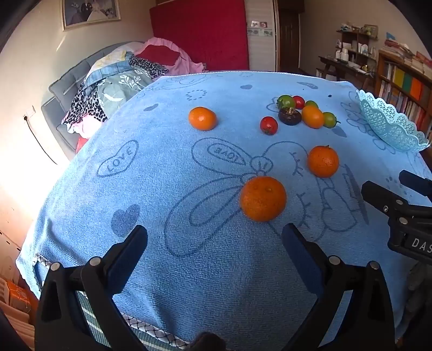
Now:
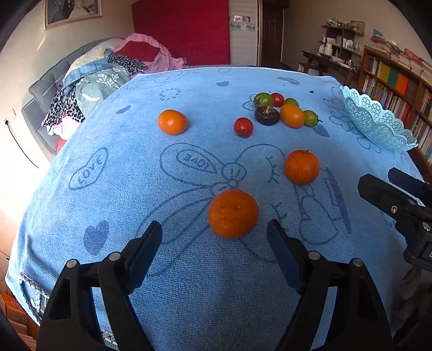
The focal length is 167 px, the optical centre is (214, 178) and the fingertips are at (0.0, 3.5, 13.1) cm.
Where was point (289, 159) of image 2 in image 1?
[311, 153]
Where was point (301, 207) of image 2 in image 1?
[323, 197]
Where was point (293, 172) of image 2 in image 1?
[315, 165]
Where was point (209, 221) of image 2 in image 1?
[240, 204]
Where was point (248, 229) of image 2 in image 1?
[277, 212]
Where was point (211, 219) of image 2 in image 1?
[244, 201]
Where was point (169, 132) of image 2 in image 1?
[199, 127]
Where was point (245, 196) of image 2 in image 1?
[275, 182]
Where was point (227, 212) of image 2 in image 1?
[260, 193]
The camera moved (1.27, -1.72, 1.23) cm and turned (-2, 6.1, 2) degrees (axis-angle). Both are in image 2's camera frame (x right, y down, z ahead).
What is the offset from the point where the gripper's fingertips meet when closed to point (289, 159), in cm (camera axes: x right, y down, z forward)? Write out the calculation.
Same point in image 1: (311, 153)
Lens distortion: too large to triangulate
Estimated depth ≈ 15.7 cm
Right of the camera ≈ 7.6 cm
Down from the camera ≈ -1.9 cm
Offset = (right, down, depth) - fingertips = (7.6, -1.9, 15.7) - (0.0, 3.5, 13.1) = (7.6, -5.4, 2.6) cm
Between the fingers? no
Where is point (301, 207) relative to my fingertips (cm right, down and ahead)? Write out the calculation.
Same point in image 1: (323, 197)
Lens distortion: large, but it has little effect on this depth
Without the rotation = (323, 197) rotated by (2, -6.1, -2) degrees = (299, 187)
Parallax in y = 187 - 207 = -20 px
Pixels from centre = 187 - 178 = 9 px
Depth = (focal length · move down - pixels from centre · move ahead) / parallax = (167 · (-1.72) - 9 · 1.23) / (-20) = (-287.24 - 11.07) / (-20) = -298.31 / (-20) = 14.9 cm
Right of the camera ≈ 8.8 cm
Down from the camera ≈ 2.9 cm
Offset = (right, down, depth) - fingertips = (8.8, 2.9, 14.9) - (0.0, 3.5, 13.1) = (8.8, -0.6, 1.8) cm
Between the fingers? no
